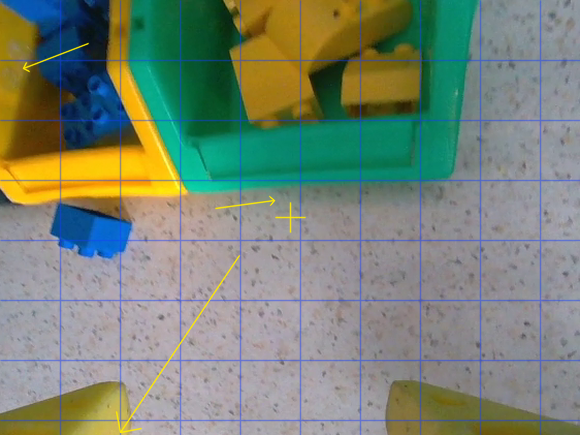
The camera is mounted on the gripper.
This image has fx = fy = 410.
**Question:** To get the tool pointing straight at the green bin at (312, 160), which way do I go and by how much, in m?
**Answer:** right 0.02 and up 0.03

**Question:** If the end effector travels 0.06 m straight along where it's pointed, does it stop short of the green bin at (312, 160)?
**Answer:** Yes.

